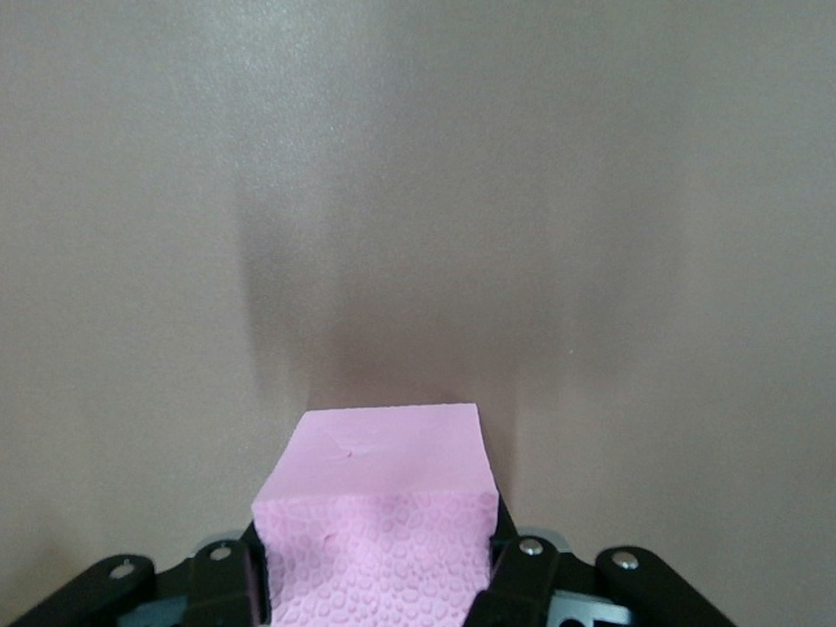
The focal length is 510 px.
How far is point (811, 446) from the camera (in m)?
0.181
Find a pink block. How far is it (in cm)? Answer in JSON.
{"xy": [375, 506], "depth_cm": 11.6}
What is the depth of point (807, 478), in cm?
18.4
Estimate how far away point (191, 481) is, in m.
0.176
